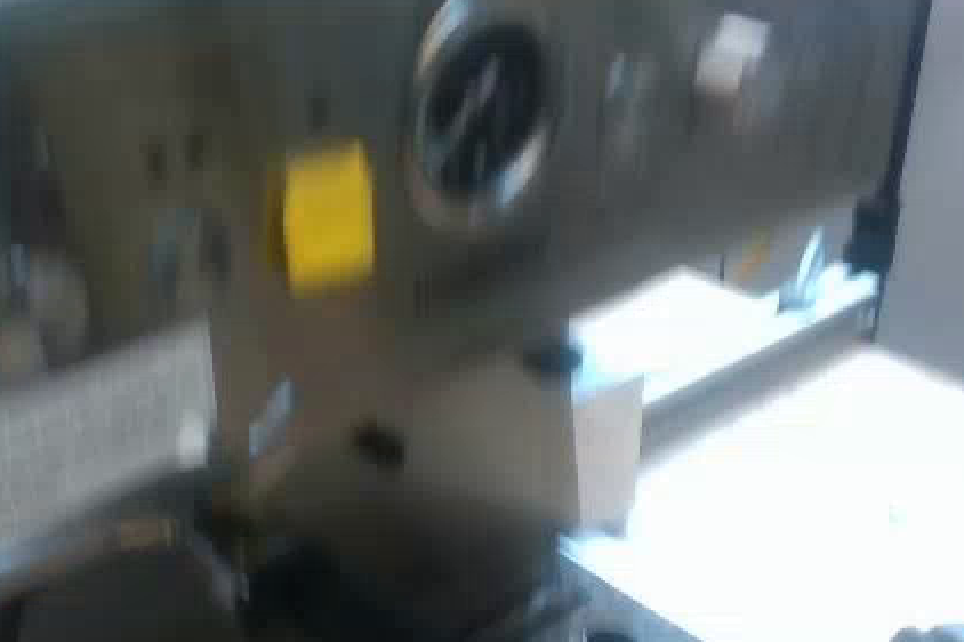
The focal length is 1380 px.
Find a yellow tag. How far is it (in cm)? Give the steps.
Pixel: (327, 183)
Endpoints: (323, 148), (331, 283)
Span in the image = √((331 − 323)² + (283 − 148)²) = 135 px
Real span ≈ 2.5 cm
Distance = focal length × real span ÷ span in the image = 1380 × 2.5 ÷ 135 = 25.6 cm
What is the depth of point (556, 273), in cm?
30.4
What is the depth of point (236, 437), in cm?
26.2
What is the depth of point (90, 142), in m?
0.217
